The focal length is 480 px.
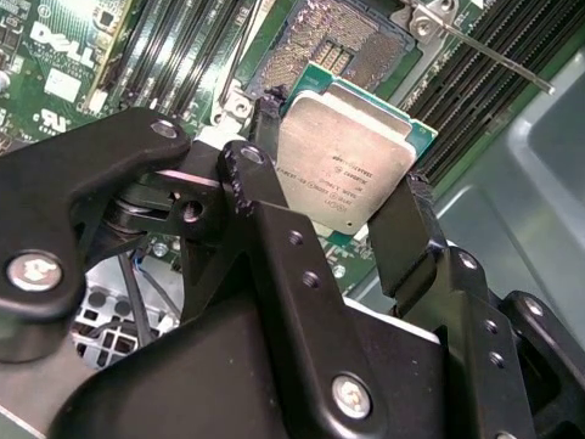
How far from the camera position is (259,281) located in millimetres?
81

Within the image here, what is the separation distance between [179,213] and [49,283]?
0.150 feet

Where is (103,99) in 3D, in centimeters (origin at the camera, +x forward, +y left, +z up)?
(19.4, 7.7, 4.9)

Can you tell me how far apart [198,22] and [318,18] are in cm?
4.9

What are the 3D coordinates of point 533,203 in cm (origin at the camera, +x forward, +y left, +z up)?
(19.7, -10.0, 0.7)

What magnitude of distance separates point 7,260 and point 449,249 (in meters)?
0.099

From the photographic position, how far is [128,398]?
0.057 meters

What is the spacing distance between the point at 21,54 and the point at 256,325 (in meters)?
0.186

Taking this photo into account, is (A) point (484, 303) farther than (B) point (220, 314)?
Yes

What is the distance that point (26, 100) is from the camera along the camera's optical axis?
212 mm

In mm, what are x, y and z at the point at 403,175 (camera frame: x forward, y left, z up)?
(147, -34, 14)

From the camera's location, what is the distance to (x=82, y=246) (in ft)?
0.307

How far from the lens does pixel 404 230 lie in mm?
140

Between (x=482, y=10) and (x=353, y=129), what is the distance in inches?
4.00

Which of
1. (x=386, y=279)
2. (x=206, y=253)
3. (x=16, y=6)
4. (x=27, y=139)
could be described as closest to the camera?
(x=206, y=253)

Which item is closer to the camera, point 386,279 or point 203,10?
point 386,279

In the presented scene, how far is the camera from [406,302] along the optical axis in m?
0.127

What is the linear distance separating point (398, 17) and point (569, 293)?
12.3 cm

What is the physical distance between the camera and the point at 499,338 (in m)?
0.094

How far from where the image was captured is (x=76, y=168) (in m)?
0.082

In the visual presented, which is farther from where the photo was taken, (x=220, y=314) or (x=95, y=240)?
(x=95, y=240)

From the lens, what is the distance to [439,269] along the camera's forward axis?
0.120 meters

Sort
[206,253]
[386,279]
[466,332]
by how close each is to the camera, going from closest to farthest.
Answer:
[466,332] < [206,253] < [386,279]
